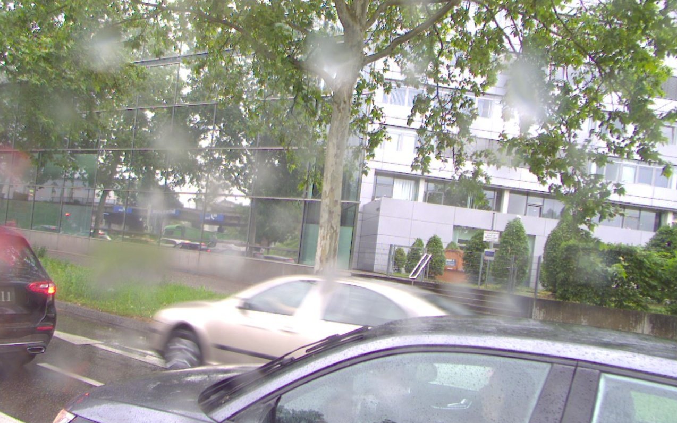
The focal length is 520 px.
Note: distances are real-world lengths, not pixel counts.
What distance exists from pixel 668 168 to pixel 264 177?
898 inches

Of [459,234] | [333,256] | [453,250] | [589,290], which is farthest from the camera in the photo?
[459,234]

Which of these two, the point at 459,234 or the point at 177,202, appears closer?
the point at 177,202

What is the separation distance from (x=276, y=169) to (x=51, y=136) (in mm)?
17036

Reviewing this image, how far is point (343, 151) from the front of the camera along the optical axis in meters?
9.99

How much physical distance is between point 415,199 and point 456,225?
8065 mm

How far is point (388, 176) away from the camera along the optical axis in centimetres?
4597

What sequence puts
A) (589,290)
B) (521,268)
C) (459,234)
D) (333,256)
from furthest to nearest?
(459,234)
(521,268)
(589,290)
(333,256)

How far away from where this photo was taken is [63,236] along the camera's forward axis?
1072 inches

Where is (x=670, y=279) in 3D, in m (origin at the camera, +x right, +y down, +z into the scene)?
(9.18, 1.87, 15.35)

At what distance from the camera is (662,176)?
888 cm

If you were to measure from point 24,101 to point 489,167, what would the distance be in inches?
570

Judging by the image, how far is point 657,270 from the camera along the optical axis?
15.7 m

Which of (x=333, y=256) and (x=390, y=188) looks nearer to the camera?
(x=333, y=256)

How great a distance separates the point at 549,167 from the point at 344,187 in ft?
11.3

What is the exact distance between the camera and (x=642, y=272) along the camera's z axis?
15670mm

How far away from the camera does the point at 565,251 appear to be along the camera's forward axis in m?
16.6

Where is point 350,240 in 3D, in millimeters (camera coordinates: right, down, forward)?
(453, 1039, 19635)

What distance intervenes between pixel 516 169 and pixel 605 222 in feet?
5.67

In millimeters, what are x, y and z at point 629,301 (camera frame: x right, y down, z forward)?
(8404, 2551, 15860)

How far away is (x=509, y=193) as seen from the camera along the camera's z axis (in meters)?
46.8

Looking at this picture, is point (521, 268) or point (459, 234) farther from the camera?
point (459, 234)

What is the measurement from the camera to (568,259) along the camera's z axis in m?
16.6
